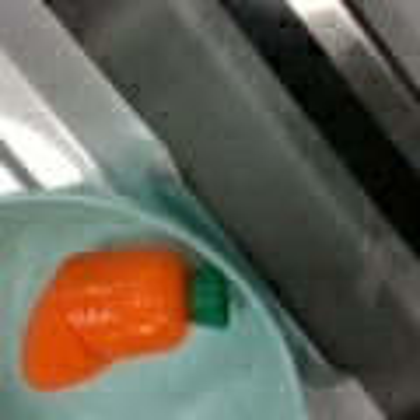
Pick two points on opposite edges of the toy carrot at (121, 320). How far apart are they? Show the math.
Physical size ~ 3.3 cm
Edges: (96, 255), (135, 356)
Size in pixels = sqrt((135 - 96)**2 + (356 - 255)**2) = 108 px
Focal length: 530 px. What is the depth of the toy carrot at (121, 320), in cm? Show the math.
Distance = focal length * physical size / size in pixels = 530 * 3.3 / 108 = 16.2 cm
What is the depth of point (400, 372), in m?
0.185
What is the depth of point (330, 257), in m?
0.182
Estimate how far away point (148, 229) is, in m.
0.175
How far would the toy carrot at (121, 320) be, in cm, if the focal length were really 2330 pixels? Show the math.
Distance = focal length * physical size / size in pixels = 2330 * 3.3 / 108 = 71.2 cm
